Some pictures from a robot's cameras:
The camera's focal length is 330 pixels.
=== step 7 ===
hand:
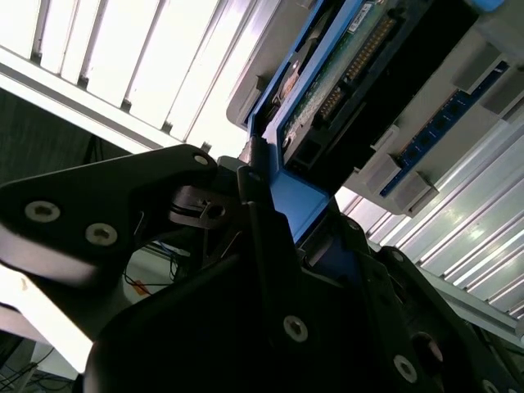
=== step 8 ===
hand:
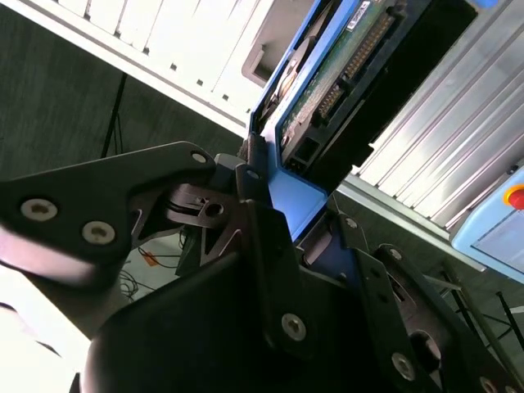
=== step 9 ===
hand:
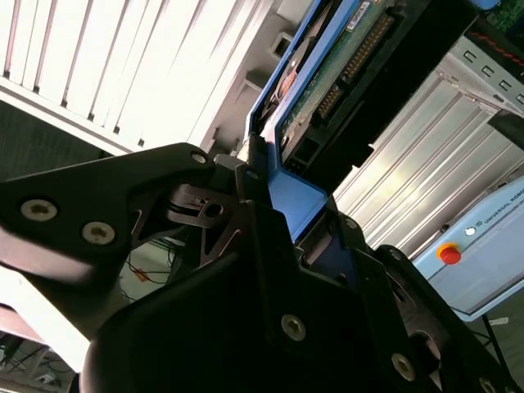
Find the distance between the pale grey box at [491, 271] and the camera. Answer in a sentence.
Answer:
Relative to the camera, the pale grey box at [491, 271] sits at a depth of 57.8 centimeters.
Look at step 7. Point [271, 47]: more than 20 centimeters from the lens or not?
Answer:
yes
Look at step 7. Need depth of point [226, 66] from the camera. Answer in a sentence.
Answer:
Seen from the camera, point [226, 66] lies at a depth of 26.6 centimeters.
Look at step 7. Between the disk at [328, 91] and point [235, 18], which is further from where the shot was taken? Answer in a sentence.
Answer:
Comparing how far point [235, 18] and the disk at [328, 91] are from the camera, the farther is point [235, 18].
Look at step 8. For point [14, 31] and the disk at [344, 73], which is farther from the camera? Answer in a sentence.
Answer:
Comparing the disk at [344, 73] and point [14, 31], the more distant object is point [14, 31].
